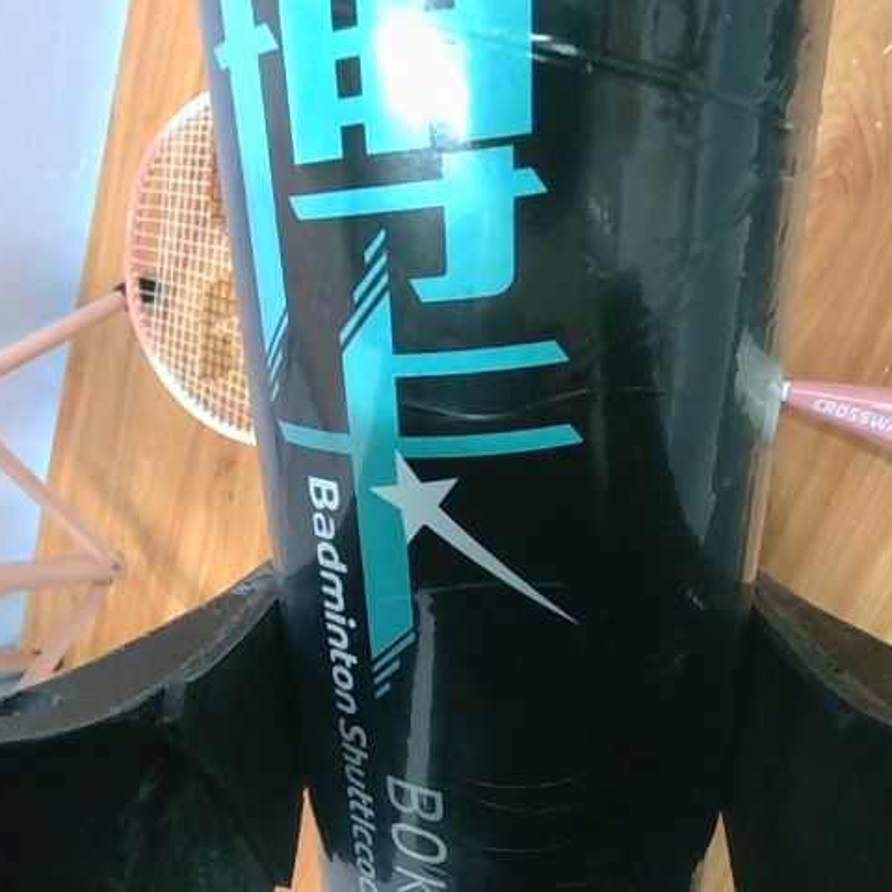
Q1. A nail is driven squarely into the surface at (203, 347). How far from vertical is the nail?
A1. 1°

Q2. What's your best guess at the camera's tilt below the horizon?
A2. 47°

